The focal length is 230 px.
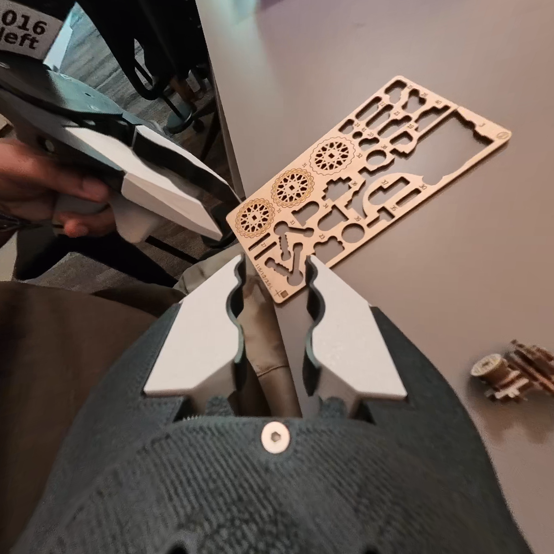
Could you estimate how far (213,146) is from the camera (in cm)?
136.4

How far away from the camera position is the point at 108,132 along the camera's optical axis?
17.1cm

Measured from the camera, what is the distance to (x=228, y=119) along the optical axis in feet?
0.767

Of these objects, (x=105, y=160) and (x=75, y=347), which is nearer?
(x=105, y=160)

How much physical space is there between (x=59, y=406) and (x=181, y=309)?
11.7 cm

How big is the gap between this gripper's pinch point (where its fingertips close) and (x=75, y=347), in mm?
156

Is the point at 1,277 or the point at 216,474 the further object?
the point at 1,277

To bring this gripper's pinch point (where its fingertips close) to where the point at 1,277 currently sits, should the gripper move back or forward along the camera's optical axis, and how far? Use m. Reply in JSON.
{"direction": "forward", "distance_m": 1.066}

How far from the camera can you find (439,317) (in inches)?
4.76

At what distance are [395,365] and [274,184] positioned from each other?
15.7cm

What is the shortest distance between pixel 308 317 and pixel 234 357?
0.082m

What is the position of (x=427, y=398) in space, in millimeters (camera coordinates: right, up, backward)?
(40, -32, -61)

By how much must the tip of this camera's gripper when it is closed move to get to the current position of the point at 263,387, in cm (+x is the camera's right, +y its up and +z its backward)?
(-0.9, -9.0, -0.6)

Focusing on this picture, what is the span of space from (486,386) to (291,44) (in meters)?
0.318

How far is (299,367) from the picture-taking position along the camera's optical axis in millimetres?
139

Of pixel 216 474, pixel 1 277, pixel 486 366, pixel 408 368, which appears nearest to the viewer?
pixel 216 474

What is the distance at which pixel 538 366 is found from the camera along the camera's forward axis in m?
0.087

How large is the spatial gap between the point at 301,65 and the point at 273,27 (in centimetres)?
8.5

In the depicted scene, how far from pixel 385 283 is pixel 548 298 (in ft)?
0.224

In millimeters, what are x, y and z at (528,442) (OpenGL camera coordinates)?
(105, -69, -97)

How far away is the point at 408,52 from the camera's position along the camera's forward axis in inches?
6.92

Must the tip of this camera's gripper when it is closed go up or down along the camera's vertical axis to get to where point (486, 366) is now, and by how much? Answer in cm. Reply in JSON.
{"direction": "down", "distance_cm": 5.2}

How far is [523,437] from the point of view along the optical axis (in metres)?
0.097

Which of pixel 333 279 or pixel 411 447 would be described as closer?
pixel 411 447

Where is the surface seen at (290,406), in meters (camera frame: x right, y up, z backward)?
(0.008, -0.079, -0.142)

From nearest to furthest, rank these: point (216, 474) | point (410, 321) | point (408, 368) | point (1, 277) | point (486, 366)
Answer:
1. point (216, 474)
2. point (408, 368)
3. point (486, 366)
4. point (410, 321)
5. point (1, 277)

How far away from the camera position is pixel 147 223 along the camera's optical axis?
16.3 cm
